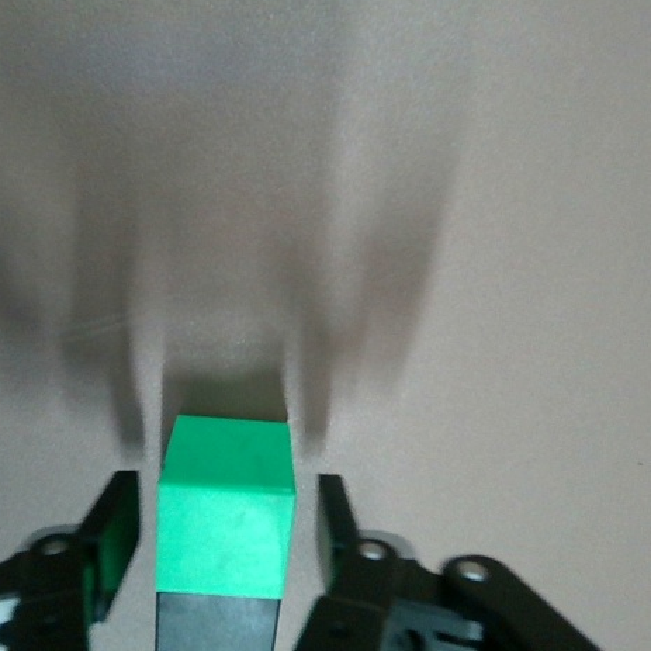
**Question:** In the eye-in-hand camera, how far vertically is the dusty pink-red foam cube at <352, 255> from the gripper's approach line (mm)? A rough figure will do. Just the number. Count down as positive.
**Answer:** Dusty pink-red foam cube not found

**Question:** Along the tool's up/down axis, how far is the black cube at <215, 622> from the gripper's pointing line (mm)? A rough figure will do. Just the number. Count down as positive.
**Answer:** +17

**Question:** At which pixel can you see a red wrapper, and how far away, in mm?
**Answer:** Can't see any red wrapper

